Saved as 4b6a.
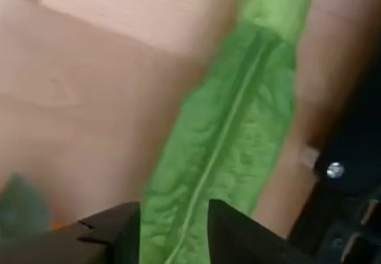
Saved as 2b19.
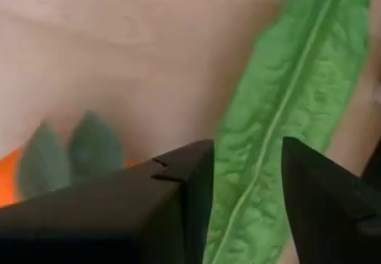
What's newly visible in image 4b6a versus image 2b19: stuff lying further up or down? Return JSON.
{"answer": "up"}
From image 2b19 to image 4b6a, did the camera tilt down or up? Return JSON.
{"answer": "up"}
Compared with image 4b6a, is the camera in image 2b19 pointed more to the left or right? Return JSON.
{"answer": "left"}
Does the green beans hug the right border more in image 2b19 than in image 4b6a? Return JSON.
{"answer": "yes"}
